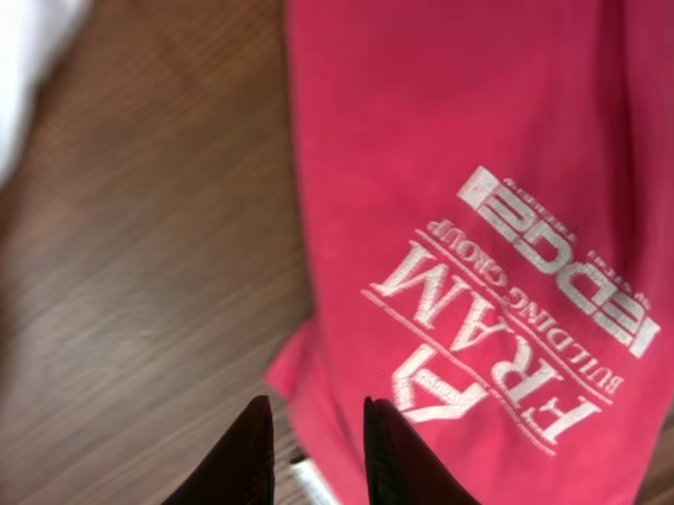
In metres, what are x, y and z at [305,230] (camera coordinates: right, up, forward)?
(-0.013, 0.009, 0.187)

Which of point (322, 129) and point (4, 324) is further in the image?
point (4, 324)

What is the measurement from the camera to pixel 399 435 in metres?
0.07

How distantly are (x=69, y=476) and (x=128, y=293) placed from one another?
0.312ft

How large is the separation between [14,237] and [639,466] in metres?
0.28

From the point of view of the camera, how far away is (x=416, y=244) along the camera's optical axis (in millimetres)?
180

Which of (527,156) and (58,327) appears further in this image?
(58,327)

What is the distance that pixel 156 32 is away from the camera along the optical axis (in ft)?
0.58

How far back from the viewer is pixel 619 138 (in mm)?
167

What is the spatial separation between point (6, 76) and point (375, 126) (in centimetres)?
15.1

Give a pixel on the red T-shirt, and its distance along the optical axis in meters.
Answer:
(516,128), 0.174 meters

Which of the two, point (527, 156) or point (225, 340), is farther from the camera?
point (225, 340)

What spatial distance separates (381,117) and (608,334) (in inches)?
4.73

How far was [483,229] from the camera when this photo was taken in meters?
0.18

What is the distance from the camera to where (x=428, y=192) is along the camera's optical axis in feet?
0.59

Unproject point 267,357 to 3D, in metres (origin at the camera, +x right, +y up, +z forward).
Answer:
(-0.030, -0.045, 0.196)

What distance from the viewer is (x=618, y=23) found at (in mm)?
158

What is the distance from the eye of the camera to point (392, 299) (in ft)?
0.60
